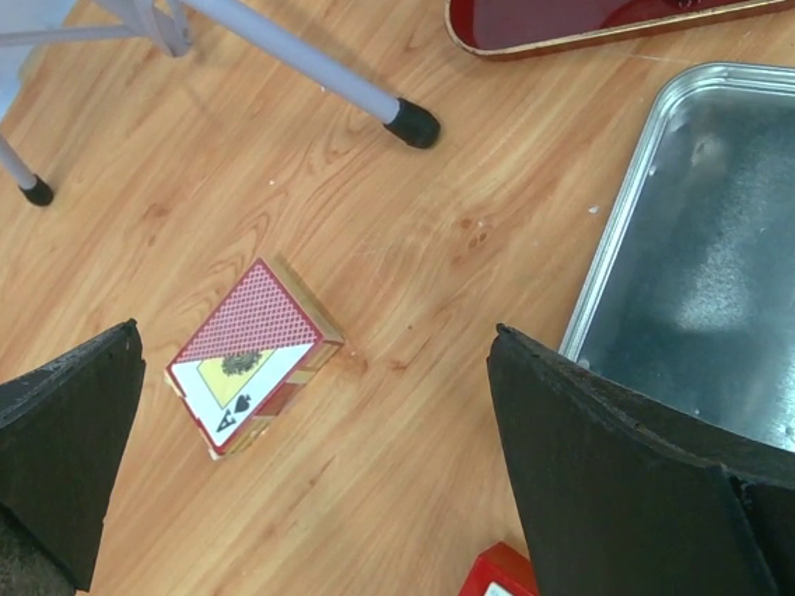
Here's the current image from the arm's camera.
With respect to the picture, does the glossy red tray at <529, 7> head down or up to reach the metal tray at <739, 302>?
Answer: Down
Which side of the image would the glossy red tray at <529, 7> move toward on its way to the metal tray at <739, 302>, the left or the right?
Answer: Right
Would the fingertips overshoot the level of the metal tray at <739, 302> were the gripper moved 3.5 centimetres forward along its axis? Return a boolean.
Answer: False
